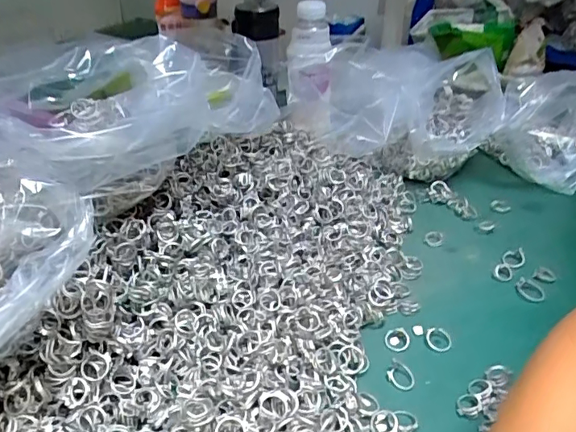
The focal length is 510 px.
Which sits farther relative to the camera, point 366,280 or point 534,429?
point 366,280

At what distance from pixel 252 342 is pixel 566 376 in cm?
22.3

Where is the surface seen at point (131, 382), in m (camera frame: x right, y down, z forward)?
(-0.124, 0.131, 0.396)

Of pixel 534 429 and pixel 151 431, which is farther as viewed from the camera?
pixel 151 431

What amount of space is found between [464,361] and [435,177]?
0.315 meters

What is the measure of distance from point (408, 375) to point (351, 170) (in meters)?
0.286

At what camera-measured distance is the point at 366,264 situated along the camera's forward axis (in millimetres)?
524

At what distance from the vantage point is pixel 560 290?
0.512 meters

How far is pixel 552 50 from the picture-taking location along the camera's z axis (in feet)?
5.575

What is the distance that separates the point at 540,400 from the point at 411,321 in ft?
0.588

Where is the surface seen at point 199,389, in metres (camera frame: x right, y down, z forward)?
(-0.068, 0.134, 0.389)

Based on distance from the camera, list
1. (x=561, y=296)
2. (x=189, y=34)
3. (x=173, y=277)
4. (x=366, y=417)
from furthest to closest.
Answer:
(x=189, y=34) → (x=561, y=296) → (x=173, y=277) → (x=366, y=417)

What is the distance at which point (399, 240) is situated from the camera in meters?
0.574

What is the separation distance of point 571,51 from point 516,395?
5.547ft

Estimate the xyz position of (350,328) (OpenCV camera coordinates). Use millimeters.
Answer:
(55, 99, 453)

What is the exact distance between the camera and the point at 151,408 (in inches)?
14.73

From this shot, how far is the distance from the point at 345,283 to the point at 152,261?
18.1 cm

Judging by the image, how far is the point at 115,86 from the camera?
0.540 meters

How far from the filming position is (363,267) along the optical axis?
519mm

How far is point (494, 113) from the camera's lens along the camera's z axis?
66.2 centimetres

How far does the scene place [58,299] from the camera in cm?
36.8

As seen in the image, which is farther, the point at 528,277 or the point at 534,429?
the point at 528,277

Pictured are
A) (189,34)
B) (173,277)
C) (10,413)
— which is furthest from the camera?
(189,34)
